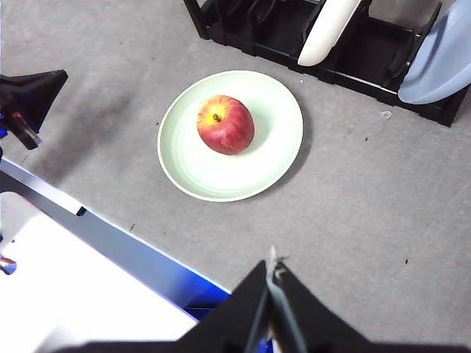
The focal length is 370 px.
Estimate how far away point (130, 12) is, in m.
0.643
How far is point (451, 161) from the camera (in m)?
0.462
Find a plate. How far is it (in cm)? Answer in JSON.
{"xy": [265, 145], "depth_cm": 51.1}
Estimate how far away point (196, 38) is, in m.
0.600
